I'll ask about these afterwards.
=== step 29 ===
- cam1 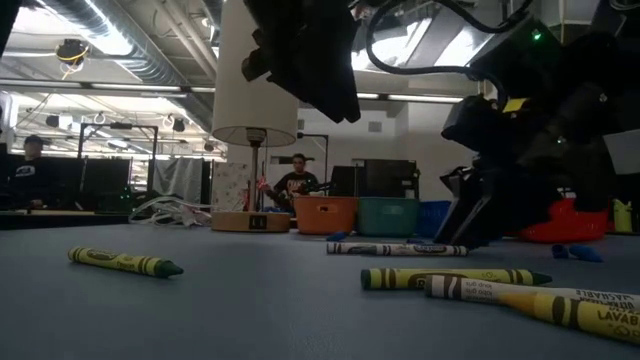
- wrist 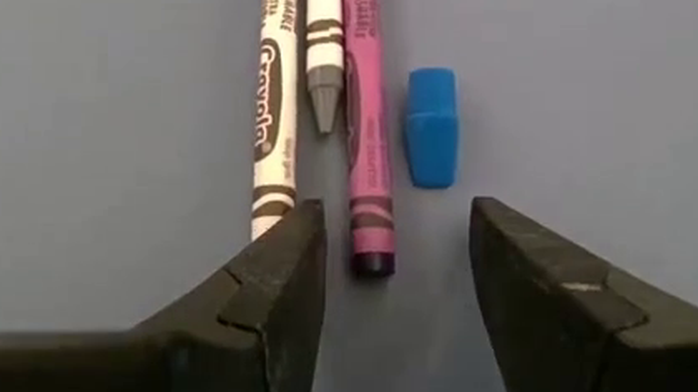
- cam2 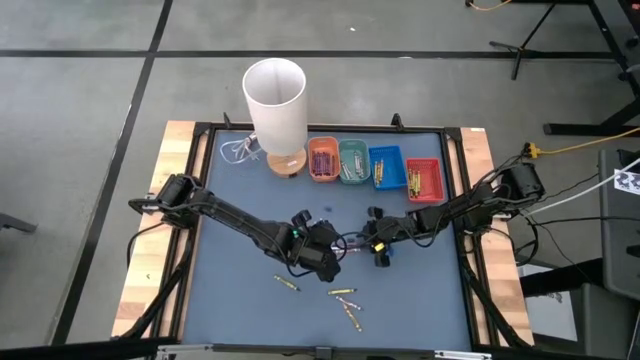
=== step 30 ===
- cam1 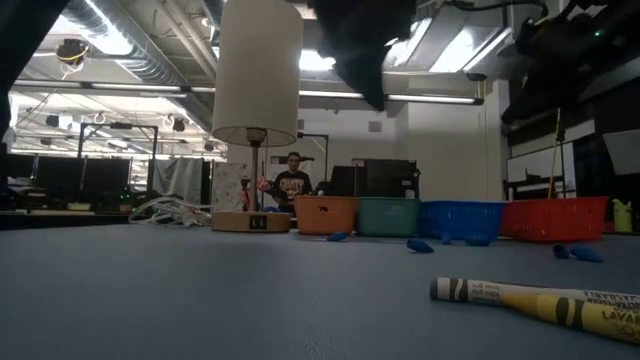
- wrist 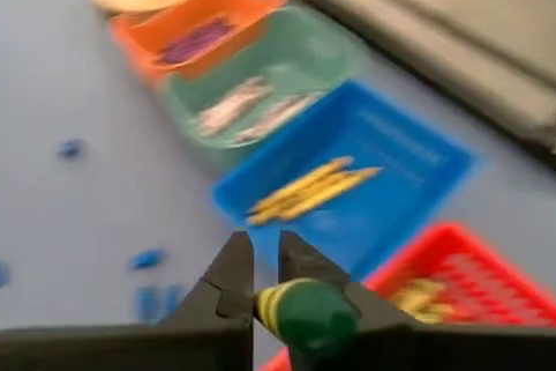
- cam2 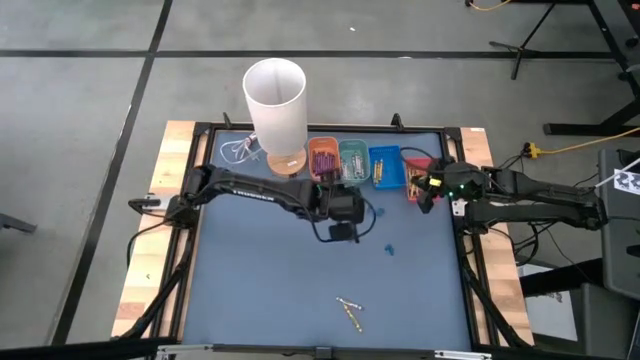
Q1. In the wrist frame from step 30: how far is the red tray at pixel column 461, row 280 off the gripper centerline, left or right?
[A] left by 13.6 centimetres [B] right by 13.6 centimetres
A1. [B]

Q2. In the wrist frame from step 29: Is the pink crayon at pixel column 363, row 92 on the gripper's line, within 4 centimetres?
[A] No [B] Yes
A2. [B]

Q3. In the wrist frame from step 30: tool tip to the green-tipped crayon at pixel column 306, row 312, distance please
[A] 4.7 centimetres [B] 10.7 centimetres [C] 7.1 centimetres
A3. [A]

